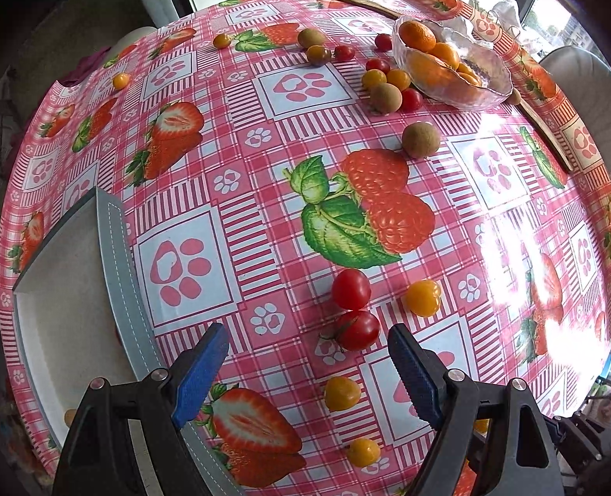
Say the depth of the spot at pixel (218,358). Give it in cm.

9.7 centimeters

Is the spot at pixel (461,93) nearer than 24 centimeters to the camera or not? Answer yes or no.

yes

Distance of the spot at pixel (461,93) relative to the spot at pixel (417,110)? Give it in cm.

4.4 centimeters

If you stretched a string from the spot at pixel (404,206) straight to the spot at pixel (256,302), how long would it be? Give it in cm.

11.1 centimeters

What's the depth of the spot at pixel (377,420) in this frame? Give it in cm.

11.5 centimeters

